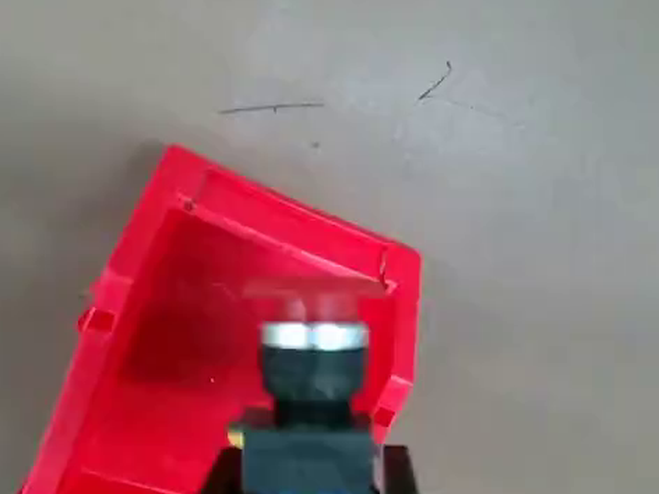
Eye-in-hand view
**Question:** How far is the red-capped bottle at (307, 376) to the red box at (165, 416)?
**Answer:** The distance separating the red-capped bottle at (307, 376) and the red box at (165, 416) is roughly 151 millimeters.

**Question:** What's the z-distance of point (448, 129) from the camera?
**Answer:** As far as I can tell, point (448, 129) is 249 millimeters from the camera.

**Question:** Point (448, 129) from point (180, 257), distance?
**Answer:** Going straight from point (448, 129) to point (180, 257) covers 134 millimeters.

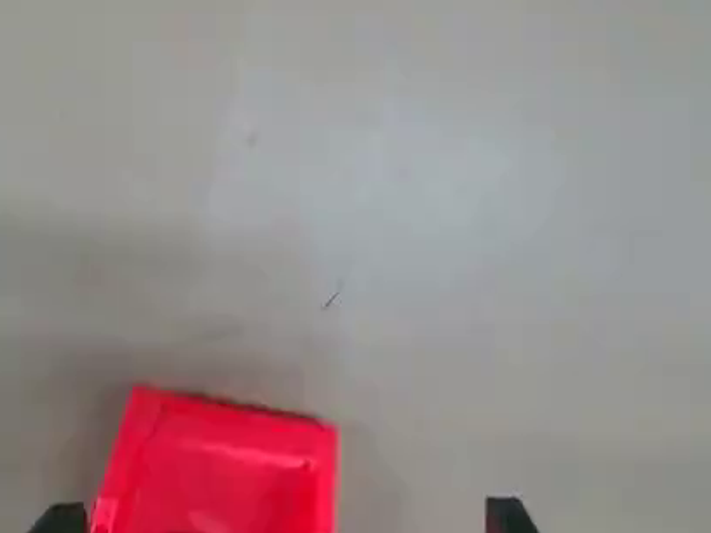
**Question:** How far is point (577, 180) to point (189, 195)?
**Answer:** The distance separating point (577, 180) and point (189, 195) is roughly 223 millimeters.

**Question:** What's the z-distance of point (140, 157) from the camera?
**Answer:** As far as I can tell, point (140, 157) is 360 millimeters from the camera.

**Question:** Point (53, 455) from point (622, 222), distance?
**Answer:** Going straight from point (53, 455) to point (622, 222) covers 355 millimeters.

